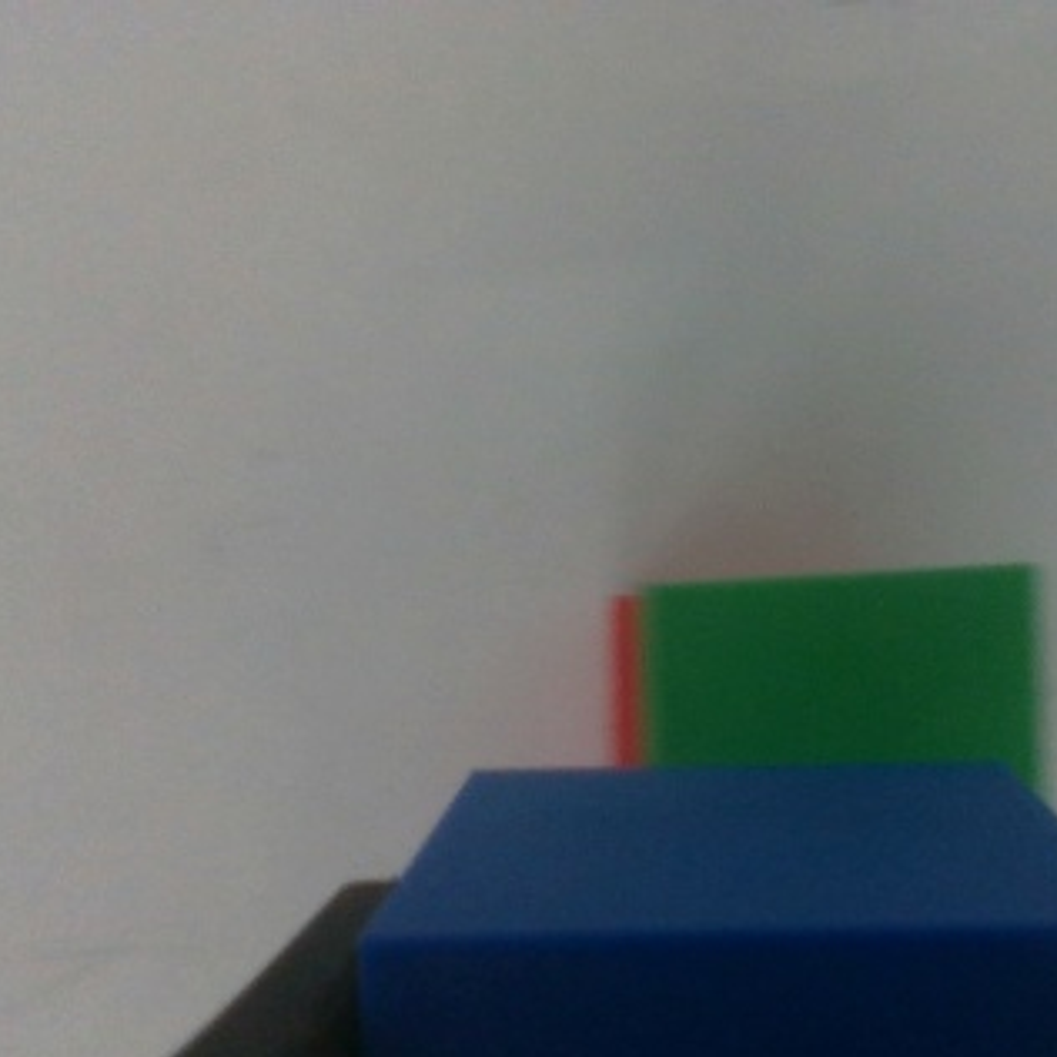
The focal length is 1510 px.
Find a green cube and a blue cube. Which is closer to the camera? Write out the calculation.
Green cube: at (868, 667), depth ≈ 18.8 cm
Blue cube: at (747, 985), depth ≈ 10.2 cm
Depths: 10.2 < 18.8
Closer to the camera: blue cube
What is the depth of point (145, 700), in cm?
28.0
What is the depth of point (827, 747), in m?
0.187
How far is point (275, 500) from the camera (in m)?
0.282
